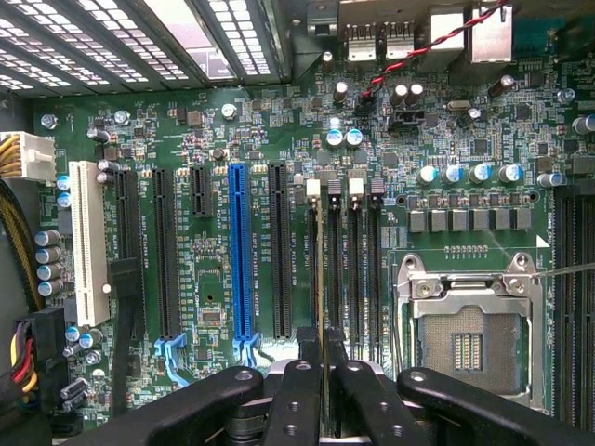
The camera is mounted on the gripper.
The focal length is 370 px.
Does the surface at 97,175 appear closer to the camera than the surface at 28,53 in this picture? Answer yes or no. No
What's the straight distance from the surface at 97,175 over to the CPU socket @ 469,339? Around 8.5 inches
Give me the range from the camera to the CPU socket @ 469,339. Around 7.5 inches
nearer the camera? the surface at 450,288 or the surface at 137,19 The surface at 137,19
What's the camera's distance to the surface at 98,413? Around 8.2 inches
